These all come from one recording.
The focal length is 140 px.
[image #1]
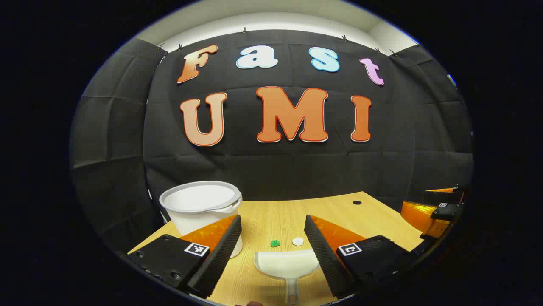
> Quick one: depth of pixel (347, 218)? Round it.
46 cm.
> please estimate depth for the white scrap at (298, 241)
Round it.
35 cm.
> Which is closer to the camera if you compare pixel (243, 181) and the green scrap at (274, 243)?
The green scrap at (274, 243).
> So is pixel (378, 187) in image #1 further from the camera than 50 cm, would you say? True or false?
True.
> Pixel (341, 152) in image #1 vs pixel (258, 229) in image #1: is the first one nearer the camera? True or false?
False.
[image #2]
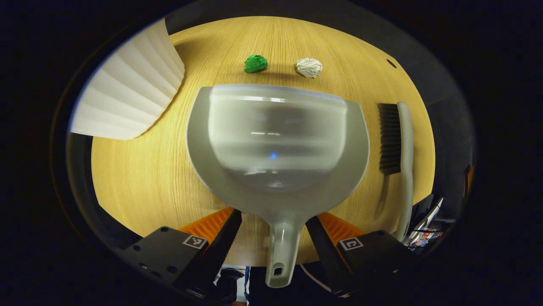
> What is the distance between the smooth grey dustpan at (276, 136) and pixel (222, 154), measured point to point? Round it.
7 cm.
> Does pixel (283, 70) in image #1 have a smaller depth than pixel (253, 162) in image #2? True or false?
False.
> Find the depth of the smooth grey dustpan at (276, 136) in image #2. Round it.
16 cm.
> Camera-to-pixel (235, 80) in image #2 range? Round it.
17 cm.
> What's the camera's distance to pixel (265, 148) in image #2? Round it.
16 cm.
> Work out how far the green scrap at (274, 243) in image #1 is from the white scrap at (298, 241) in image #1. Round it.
8 cm.
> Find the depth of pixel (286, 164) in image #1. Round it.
67 cm.
